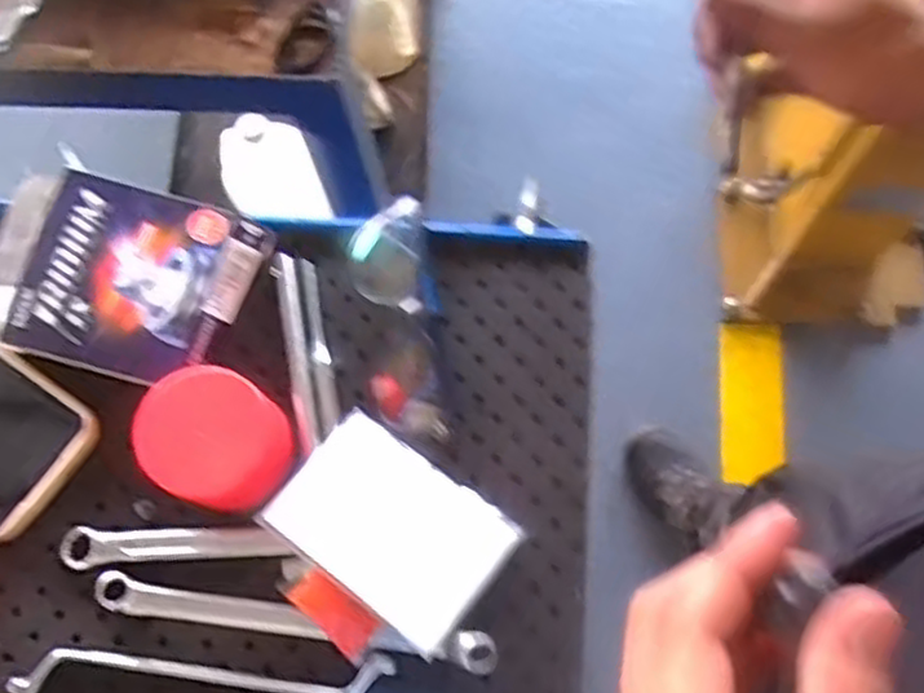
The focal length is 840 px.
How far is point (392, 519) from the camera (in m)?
0.421
